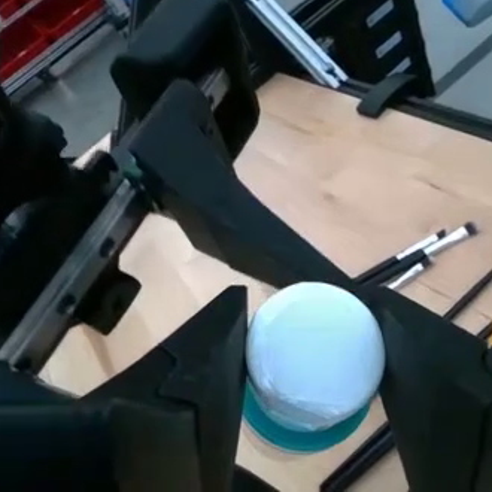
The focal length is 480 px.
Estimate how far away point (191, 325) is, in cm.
8.4
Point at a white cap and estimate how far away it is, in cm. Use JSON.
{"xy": [313, 349], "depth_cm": 9.1}
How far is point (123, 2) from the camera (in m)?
3.63
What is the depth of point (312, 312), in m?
0.10
